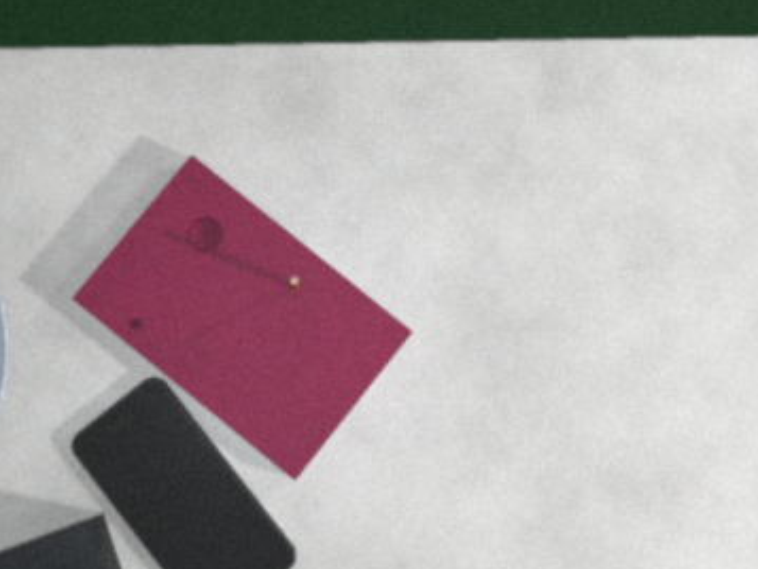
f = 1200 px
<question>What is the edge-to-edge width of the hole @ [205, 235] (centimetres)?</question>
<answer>around 2 cm</answer>
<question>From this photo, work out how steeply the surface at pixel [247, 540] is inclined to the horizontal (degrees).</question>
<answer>around 0 deg</answer>
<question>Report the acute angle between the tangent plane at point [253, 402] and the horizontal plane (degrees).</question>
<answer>around 0 deg</answer>
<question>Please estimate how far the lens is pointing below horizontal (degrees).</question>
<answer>around 85 deg</answer>
